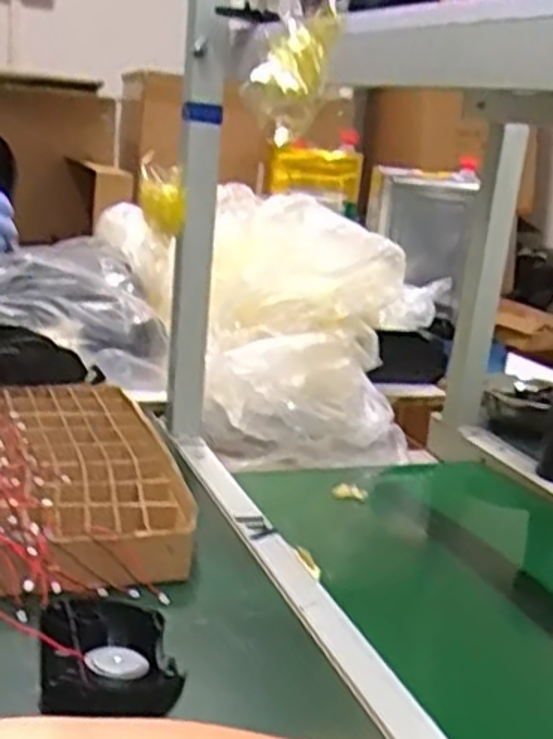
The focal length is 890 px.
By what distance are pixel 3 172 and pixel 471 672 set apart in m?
0.913

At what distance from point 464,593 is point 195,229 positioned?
64.1 centimetres

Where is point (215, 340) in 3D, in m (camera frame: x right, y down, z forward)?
(-0.091, -0.041, 1.354)

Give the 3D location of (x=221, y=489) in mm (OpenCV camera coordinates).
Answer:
(-64, 144, 1046)

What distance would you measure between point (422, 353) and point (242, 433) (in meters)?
0.461

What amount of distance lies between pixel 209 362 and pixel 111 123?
4.408ft

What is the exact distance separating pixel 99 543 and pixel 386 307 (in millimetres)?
902

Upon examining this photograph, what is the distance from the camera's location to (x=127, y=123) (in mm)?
2438

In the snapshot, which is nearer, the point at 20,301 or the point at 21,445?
the point at 21,445

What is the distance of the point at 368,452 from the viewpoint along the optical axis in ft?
4.524

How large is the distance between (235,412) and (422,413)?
1.160ft

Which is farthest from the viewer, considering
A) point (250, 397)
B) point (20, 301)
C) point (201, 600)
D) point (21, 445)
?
point (20, 301)

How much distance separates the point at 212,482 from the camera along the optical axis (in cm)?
106.8

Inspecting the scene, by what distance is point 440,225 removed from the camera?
6.370ft

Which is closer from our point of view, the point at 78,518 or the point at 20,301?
the point at 78,518

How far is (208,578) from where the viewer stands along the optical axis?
0.840 metres

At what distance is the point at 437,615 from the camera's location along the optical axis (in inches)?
50.71

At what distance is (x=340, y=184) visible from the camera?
227.8 centimetres

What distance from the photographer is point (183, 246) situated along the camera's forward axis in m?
1.142

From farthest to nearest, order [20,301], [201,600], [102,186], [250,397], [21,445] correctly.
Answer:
[102,186] → [20,301] → [250,397] → [21,445] → [201,600]

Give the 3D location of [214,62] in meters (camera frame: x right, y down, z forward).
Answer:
(-0.071, -0.348, 1.067)

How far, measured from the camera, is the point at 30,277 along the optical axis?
1.394 meters
